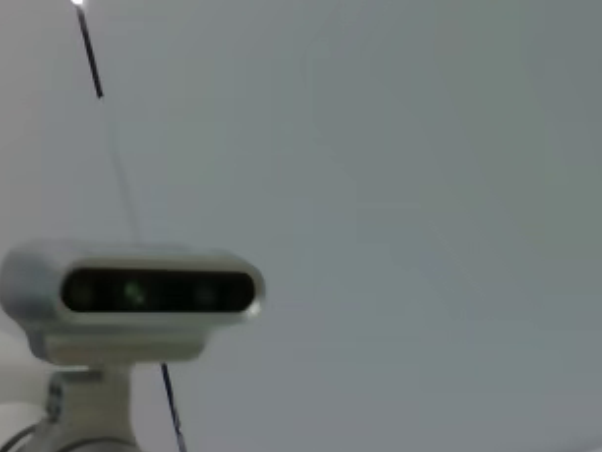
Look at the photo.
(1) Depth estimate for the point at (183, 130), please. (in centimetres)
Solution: Its depth is about 87.5 centimetres.
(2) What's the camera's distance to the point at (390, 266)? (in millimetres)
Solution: I'd say 896 millimetres.
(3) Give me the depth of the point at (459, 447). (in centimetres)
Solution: About 90.2 centimetres.
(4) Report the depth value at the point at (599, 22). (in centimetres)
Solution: Maybe 92.3 centimetres.
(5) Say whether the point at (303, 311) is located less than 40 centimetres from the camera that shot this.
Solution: no
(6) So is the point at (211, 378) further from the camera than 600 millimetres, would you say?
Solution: yes
